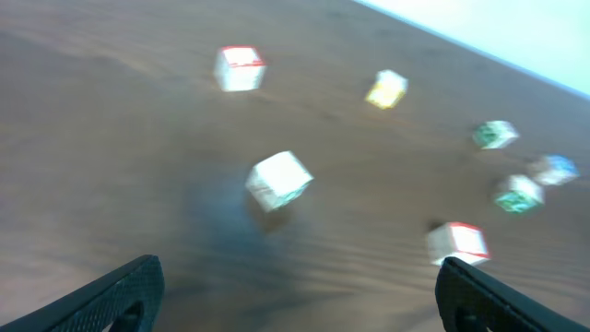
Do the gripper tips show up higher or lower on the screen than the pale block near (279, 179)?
Lower

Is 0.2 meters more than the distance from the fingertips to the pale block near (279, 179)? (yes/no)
Yes

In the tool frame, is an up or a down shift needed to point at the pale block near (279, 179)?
Down

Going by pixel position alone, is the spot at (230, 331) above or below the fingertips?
Below

